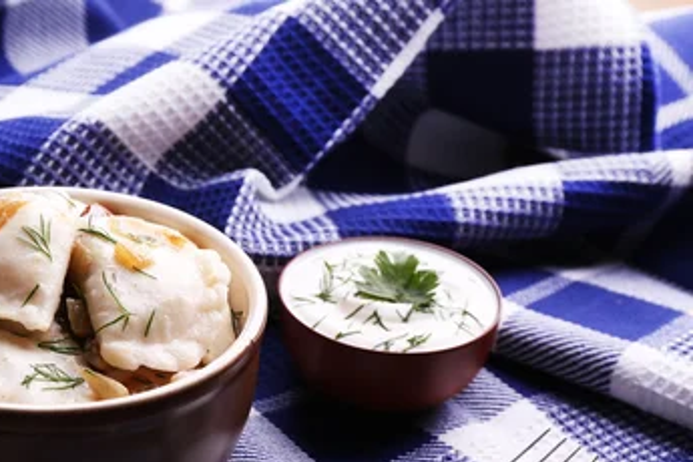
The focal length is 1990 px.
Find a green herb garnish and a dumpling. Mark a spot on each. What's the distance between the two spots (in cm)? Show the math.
Green herb garnish: at (398, 282), depth ≈ 67.3 cm
Dumpling: at (1, 370), depth ≈ 56.3 cm
Offset across the image ≈ 13.3 cm
Depth offset = 67.3 − 56.3 = 11.0 cm
Total distance = √(offset across the image² + depth offset²) = √(13.3² + 11.0²) = 17.3 cm
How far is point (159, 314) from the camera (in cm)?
57.4
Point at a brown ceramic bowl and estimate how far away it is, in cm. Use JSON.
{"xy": [37, 442], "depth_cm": 55.3}
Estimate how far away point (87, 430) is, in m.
0.552
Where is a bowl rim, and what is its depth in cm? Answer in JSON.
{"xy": [93, 197], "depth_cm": 63.4}
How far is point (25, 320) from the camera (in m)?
0.569
